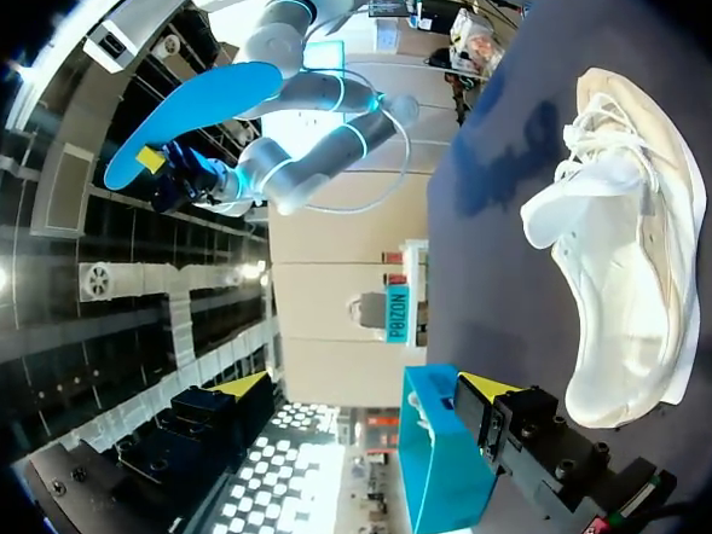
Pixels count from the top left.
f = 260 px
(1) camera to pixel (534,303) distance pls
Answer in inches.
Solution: 11.9 inches.
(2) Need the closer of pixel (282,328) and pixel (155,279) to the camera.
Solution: Pixel (282,328).
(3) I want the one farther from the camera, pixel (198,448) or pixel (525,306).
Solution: Pixel (525,306).
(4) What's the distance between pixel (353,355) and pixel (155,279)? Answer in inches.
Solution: 187.1 inches.
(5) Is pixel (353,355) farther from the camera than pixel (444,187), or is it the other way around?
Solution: Pixel (353,355).
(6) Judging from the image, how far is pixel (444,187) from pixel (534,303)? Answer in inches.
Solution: 22.0 inches.
